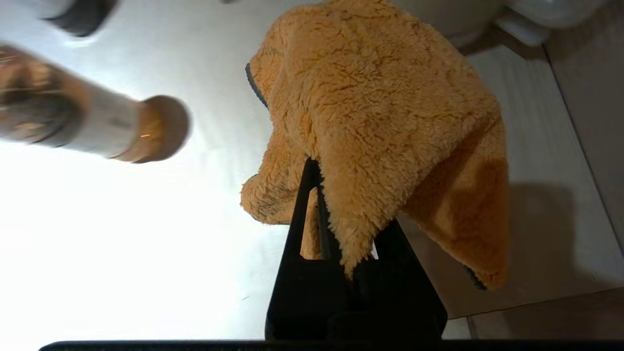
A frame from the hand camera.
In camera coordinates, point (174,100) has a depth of 13 inches.
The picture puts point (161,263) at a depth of 12 inches.
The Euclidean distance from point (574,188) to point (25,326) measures 22 inches.
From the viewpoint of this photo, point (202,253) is 12 inches away.
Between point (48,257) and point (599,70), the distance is 21 inches.
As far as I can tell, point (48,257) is 13 inches from the camera.
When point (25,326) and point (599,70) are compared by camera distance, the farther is point (25,326).
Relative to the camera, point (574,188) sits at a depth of 10 inches.
